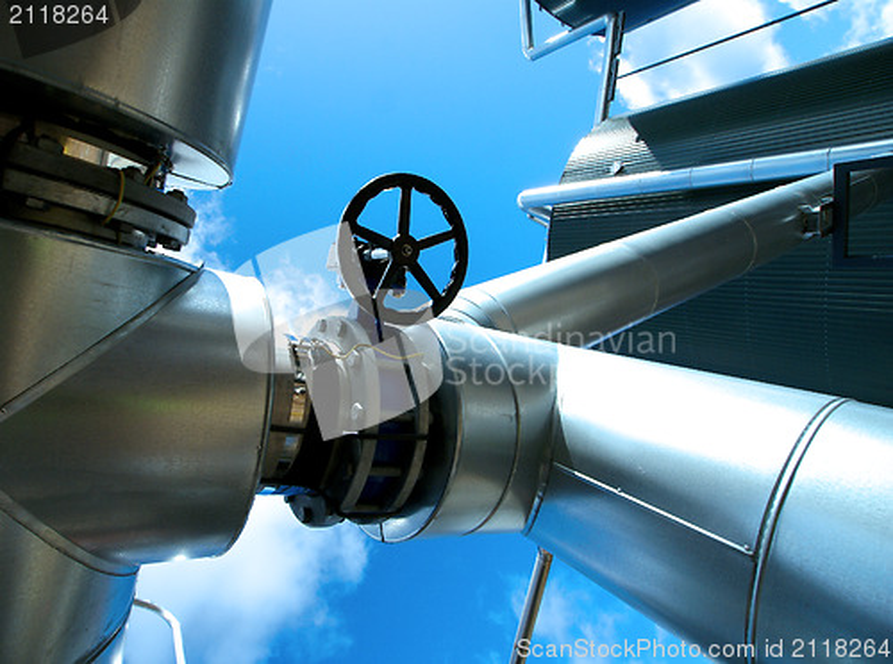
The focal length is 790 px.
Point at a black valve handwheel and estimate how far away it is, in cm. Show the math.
Position in the image: (399, 250)
Opposite edges: (397, 323), (400, 174)
Size in the image = sqrt((400 - 397)^2 + (323 - 174)^2) = 149 px
True size: about 39.0 cm
Distance from the camera = focal length * true size / size in the image = 790 * 39.0 / 149 = 206.8 cm
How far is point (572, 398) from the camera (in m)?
2.138
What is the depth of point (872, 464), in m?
1.560
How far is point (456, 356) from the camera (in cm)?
204.5
